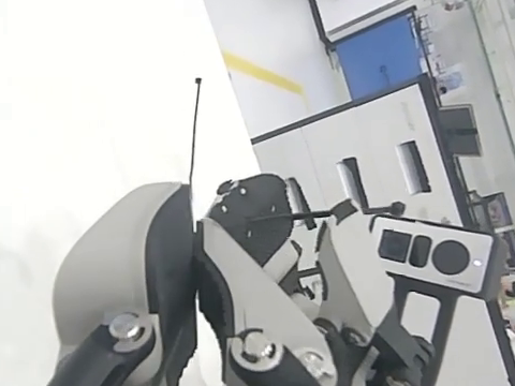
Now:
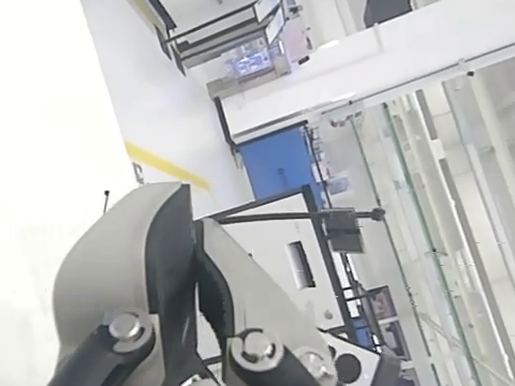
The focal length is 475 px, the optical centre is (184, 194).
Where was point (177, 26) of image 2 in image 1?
out of view
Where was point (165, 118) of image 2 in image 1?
[252, 17]
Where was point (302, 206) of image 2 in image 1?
[417, 99]
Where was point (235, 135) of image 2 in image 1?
[330, 32]
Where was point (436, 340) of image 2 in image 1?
out of view
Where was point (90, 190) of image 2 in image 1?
[178, 82]
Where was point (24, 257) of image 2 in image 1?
[110, 154]
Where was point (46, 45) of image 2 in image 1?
out of view
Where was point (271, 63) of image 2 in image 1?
out of view
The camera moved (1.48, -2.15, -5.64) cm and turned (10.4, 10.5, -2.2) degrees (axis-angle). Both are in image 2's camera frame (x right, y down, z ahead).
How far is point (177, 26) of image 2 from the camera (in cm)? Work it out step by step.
In image 1: out of view, so can't triangulate
Depth by eye: about 327.9 cm
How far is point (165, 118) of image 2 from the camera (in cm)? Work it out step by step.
In image 1: (252, 17)
Lens distortion: small
Corrected for the turn = (252, 17) rotated by (-10.4, -10.5, 2.2) degrees = (168, 112)
Disparity in y = 112 - 118 = -6 px, too small to triangulate
Depth by eye: about 261.5 cm
